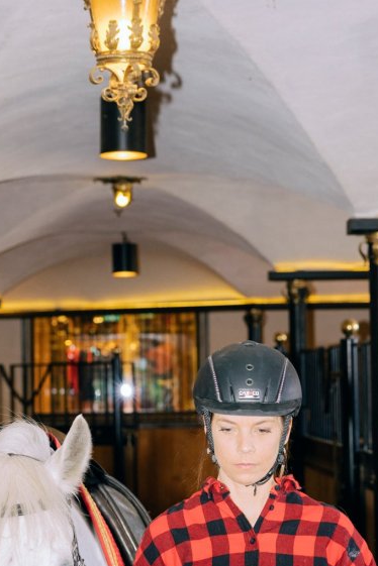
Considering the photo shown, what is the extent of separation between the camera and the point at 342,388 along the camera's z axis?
23.5 feet

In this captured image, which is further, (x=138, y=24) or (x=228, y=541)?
(x=138, y=24)

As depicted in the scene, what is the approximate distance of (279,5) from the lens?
4731 mm

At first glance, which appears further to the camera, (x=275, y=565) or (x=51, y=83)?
(x=51, y=83)

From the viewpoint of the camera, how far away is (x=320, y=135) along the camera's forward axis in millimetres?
5851

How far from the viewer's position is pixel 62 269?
1524 cm

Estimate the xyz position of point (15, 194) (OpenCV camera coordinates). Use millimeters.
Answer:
(-1306, -670, 8969)

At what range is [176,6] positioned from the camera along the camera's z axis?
483 centimetres

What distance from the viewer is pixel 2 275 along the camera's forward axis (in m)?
12.8

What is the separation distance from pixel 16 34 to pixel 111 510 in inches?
94.0

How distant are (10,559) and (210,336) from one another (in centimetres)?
1336

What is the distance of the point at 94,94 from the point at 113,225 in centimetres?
548

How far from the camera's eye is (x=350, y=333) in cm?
701

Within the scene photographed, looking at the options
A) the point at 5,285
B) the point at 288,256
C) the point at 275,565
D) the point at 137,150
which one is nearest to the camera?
the point at 275,565

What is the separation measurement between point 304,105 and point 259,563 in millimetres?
3883

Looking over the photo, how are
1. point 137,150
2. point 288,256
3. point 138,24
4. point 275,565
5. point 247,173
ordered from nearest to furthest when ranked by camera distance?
point 275,565 < point 138,24 < point 137,150 < point 247,173 < point 288,256

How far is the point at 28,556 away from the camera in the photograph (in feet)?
6.99

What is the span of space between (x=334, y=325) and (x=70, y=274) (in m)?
3.46

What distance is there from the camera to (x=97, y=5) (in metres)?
3.80

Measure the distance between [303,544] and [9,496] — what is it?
0.58 m

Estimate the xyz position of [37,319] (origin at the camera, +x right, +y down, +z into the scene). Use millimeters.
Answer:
(-1998, 480, 15704)

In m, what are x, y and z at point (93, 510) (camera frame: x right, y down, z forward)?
(-0.22, 0.53, 2.76)

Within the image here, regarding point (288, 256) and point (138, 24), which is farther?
point (288, 256)
